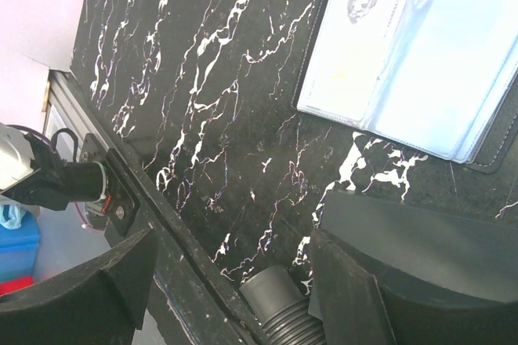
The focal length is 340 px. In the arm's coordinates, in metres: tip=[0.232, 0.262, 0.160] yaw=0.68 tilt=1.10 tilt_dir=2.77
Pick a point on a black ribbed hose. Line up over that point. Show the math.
Black ribbed hose: pixel (277, 301)
Spot straight below the gripper: (355, 219)
Gap right in the picture ≈ -0.064 m
Gap up in the picture ≈ -0.069 m
Picture right, in the arm's axes = (cos(yaw), sin(yaw)) = (cos(0.68), sin(0.68)) = (0.778, 0.629)
Picture up, in the arm's axes = (-sin(yaw), cos(yaw)) = (-0.629, 0.778)
Move = gap right × picture right + gap up × picture up = -0.064 × (0.778, 0.629) + (-0.069) × (-0.629, 0.778) = (-0.006, -0.094) m
Goal = tip + move = (0.232, 0.262) + (-0.006, -0.094) = (0.226, 0.168) m
Distance to move = √((-0.006)² + (-0.094)²) = 0.094 m
Lined up already (within 0.02 m)? 0.094 ≥ 0.02, so no
